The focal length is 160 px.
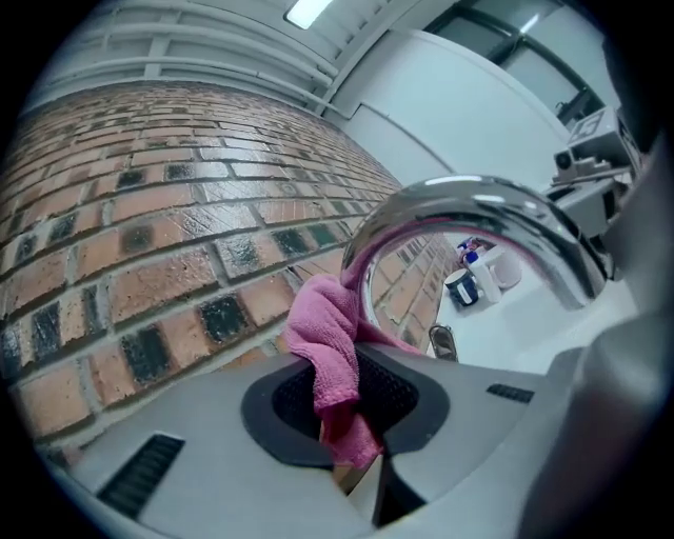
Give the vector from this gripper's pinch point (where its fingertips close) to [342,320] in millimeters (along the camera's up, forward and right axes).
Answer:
(19, -12, -6)

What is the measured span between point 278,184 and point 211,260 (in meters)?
0.204

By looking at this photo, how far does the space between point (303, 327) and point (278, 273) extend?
0.111 metres

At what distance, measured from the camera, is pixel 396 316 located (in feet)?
0.901

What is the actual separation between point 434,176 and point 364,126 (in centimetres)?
86.5

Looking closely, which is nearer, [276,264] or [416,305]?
[276,264]

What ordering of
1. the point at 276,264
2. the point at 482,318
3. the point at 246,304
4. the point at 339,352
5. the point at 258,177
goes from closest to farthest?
the point at 339,352
the point at 246,304
the point at 276,264
the point at 258,177
the point at 482,318

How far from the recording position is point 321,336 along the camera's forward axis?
91 mm

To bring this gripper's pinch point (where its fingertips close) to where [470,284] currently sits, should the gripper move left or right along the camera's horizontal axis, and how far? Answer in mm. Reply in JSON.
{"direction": "right", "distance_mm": 344}

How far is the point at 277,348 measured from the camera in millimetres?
142

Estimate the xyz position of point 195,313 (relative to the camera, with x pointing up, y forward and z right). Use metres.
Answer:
(-0.042, 0.112, -0.131)

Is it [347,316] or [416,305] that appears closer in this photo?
[347,316]

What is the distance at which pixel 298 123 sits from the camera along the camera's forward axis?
644 mm

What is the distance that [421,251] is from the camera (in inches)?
21.95

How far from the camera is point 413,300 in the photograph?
13.29 inches

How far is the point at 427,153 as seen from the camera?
1.040 m

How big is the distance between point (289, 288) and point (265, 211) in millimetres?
131

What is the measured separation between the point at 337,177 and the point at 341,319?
19.29 inches

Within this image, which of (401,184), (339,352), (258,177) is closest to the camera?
(339,352)

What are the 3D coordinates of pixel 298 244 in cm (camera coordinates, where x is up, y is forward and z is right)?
(3.4, 22.9, -6.0)

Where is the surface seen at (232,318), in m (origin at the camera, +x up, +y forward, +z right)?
(-0.049, 0.131, -0.103)

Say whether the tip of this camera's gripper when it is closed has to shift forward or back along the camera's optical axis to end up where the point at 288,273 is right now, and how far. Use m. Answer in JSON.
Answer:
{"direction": "forward", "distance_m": 0.084}

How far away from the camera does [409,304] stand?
0.318 m

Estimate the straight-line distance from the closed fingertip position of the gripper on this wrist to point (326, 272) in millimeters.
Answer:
135

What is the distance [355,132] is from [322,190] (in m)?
1.572

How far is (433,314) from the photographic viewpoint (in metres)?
0.361
